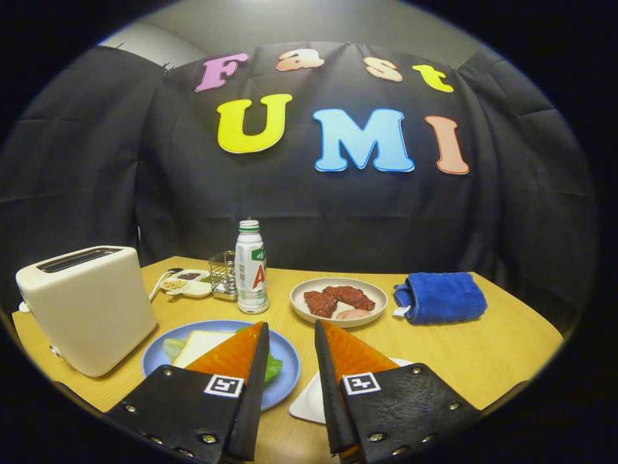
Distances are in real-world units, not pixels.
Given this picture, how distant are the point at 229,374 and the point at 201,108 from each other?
1.027 m

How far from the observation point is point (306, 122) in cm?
66.6

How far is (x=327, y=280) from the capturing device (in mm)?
500

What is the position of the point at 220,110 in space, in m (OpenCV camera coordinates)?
(-0.359, -0.599, 0.674)

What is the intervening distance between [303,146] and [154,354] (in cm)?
76.2

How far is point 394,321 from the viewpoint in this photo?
35.0cm

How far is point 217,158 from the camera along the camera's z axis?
688 millimetres

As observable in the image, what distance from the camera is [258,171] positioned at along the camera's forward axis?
690 millimetres

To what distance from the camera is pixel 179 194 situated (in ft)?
2.296

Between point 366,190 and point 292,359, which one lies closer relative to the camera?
point 292,359

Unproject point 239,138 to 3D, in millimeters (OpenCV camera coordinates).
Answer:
(-258, -414, 684)

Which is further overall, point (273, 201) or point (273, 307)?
point (273, 201)

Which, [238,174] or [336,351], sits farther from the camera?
[238,174]

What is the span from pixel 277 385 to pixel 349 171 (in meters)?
0.689

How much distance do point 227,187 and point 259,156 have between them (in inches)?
6.87

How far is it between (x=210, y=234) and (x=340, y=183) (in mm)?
517

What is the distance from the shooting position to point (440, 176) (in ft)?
2.111

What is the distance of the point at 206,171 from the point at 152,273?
46.8 centimetres

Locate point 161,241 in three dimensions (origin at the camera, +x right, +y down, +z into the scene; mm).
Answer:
(-638, 45, 734)

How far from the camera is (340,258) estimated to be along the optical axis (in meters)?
0.702

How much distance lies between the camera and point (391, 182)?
0.662m

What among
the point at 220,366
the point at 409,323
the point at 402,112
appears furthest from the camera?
the point at 402,112

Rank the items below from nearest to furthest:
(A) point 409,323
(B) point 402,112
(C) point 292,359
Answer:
1. (C) point 292,359
2. (A) point 409,323
3. (B) point 402,112
